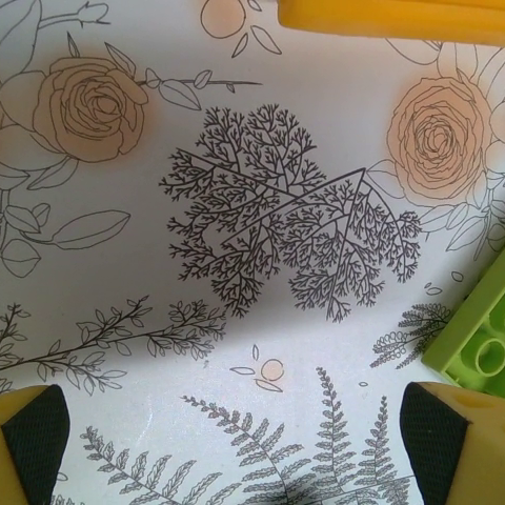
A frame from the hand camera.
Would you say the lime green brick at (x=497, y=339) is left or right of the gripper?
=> right
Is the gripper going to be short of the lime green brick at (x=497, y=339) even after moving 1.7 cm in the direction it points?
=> yes
